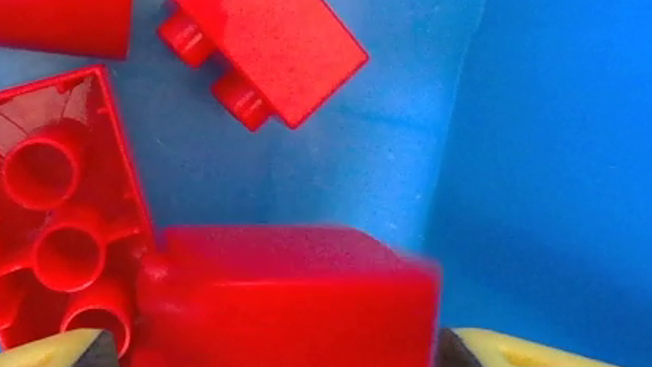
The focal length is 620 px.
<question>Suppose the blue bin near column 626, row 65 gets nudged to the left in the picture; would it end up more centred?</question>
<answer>yes</answer>
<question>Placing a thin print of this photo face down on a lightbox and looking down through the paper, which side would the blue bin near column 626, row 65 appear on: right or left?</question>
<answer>left</answer>
